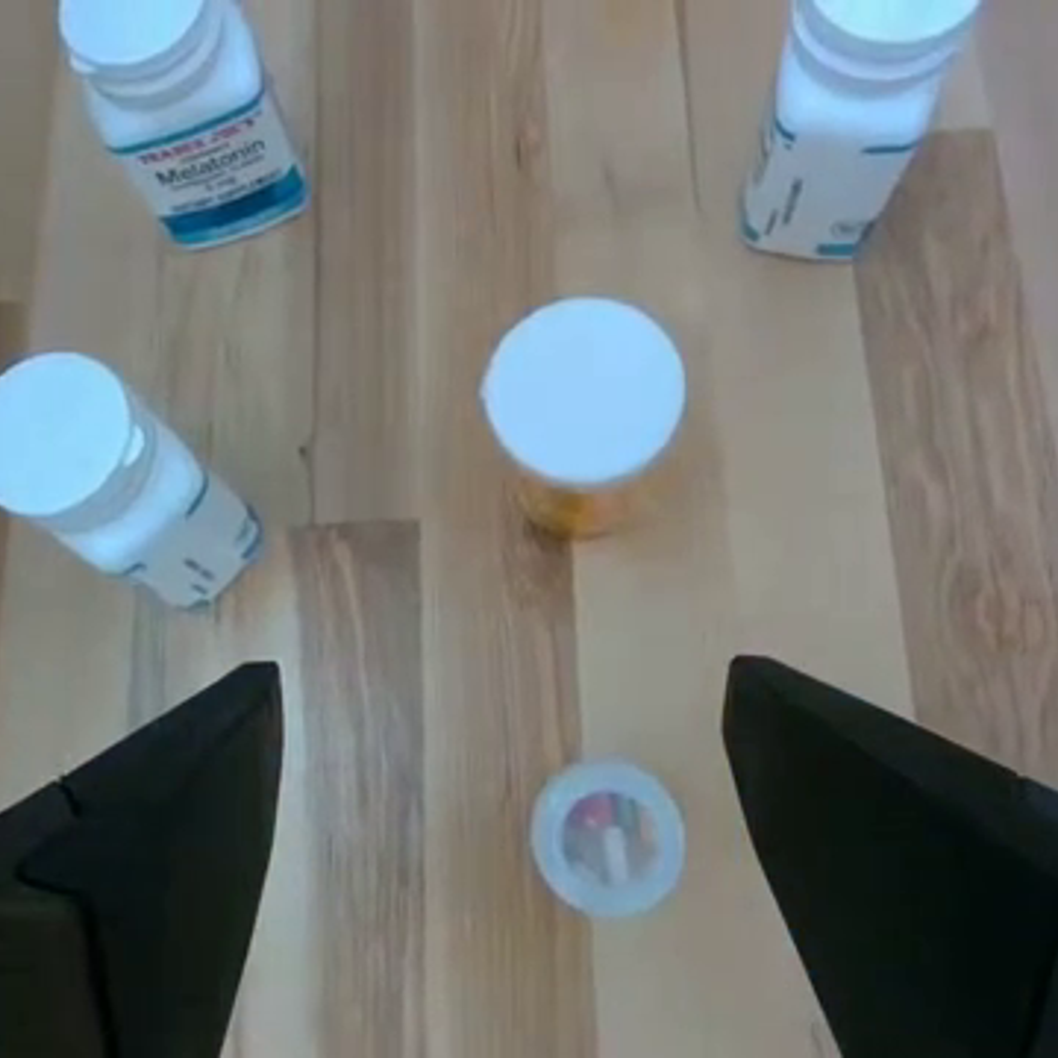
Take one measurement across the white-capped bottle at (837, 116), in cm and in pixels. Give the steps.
True size ≈ 3.7 cm
Opposite edges: (774, 99), (921, 139)
Apparent size = √((921 - 774)² + (139 - 99)²) = 152 px
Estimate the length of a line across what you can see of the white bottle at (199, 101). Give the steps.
True size ≈ 4.8 cm
Opposite edges: (104, 137), (267, 77)
Apparent size = √((267 - 104)² + (137 - 77)²) = 174 px
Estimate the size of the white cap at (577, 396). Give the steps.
True size ≈ 4.5 cm
Opposite edges: (496, 437), (675, 347)
Apparent size = √((675 - 496)² + (437 - 347)²) = 200 px
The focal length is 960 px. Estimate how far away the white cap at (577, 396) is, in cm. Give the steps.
Depth = focal length · true size / apparent size = 960 · 4.5 / 200 = 21.6 cm
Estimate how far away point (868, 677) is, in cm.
25.5
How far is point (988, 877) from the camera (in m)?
0.06
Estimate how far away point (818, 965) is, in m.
0.09
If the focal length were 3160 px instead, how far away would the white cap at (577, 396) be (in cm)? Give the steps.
Depth = focal length · true size / apparent size = 3160 · 4.5 / 200 = 71.1 cm
